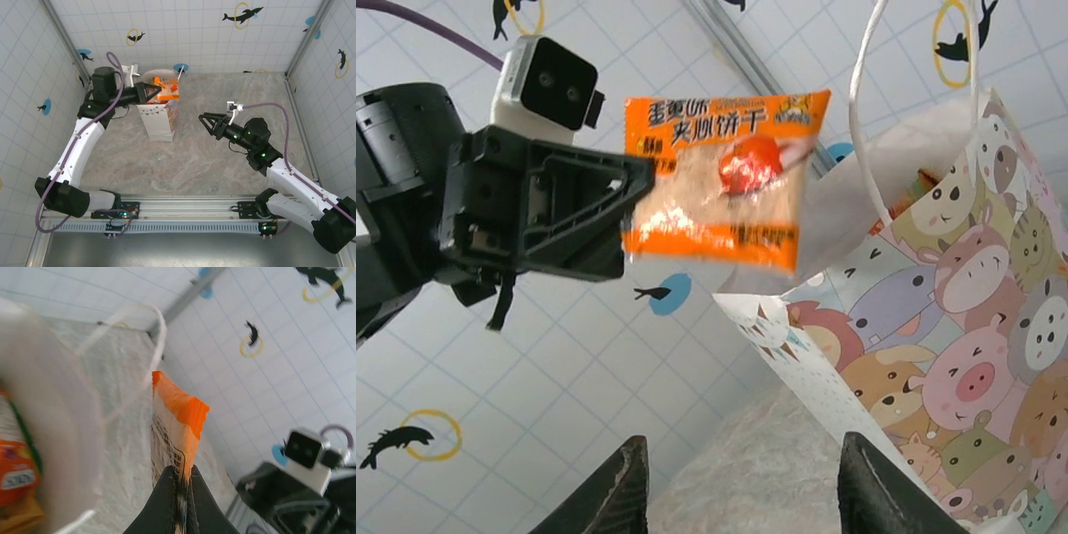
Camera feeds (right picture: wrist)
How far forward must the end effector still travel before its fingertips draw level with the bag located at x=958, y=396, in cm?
Approx. 14.8cm
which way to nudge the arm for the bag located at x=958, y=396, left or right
Right
